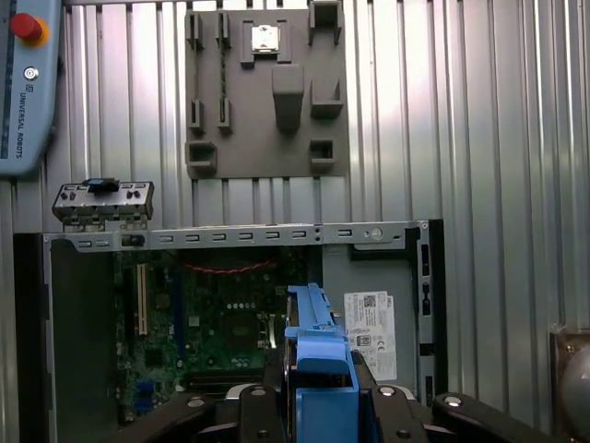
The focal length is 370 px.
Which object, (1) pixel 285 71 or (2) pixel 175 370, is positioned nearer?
(1) pixel 285 71

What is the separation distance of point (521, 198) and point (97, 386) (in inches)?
22.37

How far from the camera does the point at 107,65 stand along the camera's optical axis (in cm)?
47.7

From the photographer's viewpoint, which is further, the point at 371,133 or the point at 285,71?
the point at 371,133

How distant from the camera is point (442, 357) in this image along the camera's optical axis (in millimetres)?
305

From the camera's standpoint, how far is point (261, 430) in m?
0.090

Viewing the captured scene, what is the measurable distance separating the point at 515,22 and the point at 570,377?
0.466 metres

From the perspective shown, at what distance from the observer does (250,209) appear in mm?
474

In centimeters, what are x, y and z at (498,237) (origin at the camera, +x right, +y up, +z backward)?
(26.9, -1.5, -47.9)

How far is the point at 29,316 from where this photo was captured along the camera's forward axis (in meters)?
0.301

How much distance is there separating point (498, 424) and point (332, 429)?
4.7cm

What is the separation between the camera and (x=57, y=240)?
12.32 inches

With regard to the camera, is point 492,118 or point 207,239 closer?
point 207,239

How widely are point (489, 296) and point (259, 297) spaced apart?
0.993 feet

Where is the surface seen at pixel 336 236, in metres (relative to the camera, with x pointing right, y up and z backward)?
(0.035, -0.009, -0.302)

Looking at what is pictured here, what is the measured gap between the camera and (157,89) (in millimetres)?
478

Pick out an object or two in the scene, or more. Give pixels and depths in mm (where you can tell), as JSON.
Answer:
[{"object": "teach pendant", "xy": [23, 83], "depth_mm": 440}, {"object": "grey fixture plate", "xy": [268, 93]}, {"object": "blue carrier", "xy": [317, 355], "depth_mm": 121}]

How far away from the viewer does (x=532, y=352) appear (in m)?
0.478
